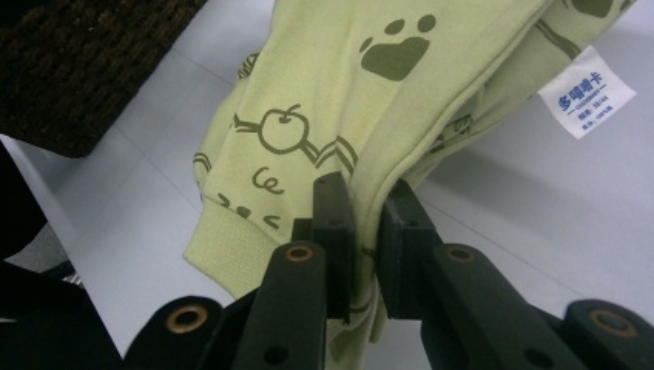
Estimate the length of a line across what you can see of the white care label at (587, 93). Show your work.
Physical span ≈ 3.7 cm
Endpoints: (557, 121), (612, 71)
Apparent span = √((612 - 557)² + (121 - 71)²) = 74 px
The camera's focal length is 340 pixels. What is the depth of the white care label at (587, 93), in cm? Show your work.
Depth = focal length × physical span / apparent span = 340 × 3.7 / 74 = 17.0 cm
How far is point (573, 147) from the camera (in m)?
0.164
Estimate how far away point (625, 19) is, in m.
0.175
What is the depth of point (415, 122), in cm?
8.4
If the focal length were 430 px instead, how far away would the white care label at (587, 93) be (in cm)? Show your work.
Depth = focal length × physical span / apparent span = 430 × 3.7 / 74 = 21.5 cm
